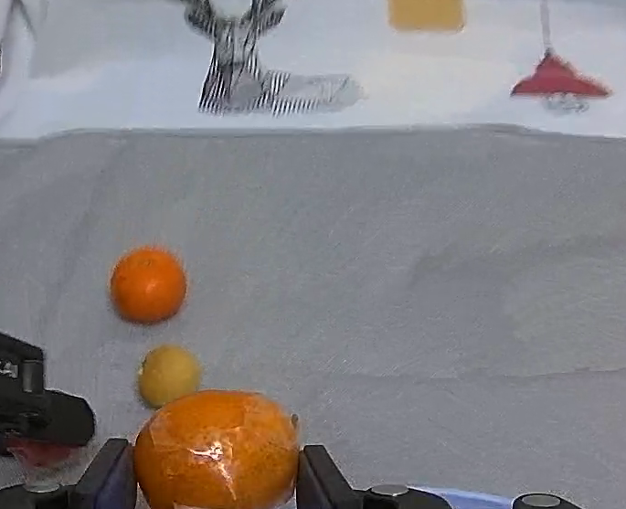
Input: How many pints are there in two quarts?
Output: There are four pints in two quarts.
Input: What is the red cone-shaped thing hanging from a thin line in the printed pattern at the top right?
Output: A picture of a lamp
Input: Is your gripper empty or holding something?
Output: Holding something
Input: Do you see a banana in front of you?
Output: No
Input: What is the distance between the camera and the small yellow fruit at (169, 374)?
Output: It's roughly 11.2 inches from the lens.
Input: From where the camera sits, does pixel (514, 446) lie nearer than pixel (296, 270)?
Output: Yep.
